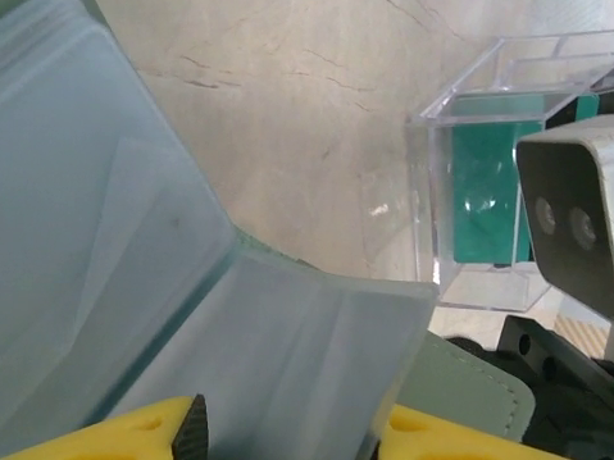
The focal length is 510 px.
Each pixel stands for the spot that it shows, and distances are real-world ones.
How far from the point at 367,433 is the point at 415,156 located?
159mm

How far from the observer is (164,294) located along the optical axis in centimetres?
11.6

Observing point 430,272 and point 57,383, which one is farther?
point 430,272

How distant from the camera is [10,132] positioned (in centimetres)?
8.4

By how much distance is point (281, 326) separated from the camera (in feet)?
0.339

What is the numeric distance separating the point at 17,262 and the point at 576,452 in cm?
11.9

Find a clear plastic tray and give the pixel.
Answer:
(499, 187)

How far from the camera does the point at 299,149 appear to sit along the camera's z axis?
15.5 cm

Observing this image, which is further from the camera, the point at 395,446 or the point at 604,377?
the point at 604,377

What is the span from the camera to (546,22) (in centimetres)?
30.8

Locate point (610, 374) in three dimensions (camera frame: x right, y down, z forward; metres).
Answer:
(0.087, 0.042, 0.149)

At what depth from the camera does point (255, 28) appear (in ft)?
0.421

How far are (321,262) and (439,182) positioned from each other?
8.8 centimetres

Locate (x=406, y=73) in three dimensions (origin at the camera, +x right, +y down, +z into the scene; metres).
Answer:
(0.038, -0.059, 0.193)

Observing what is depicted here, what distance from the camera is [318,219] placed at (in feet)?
0.563

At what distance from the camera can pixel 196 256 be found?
4.89 inches

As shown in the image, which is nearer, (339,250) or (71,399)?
(71,399)

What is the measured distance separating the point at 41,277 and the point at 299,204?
0.281 feet
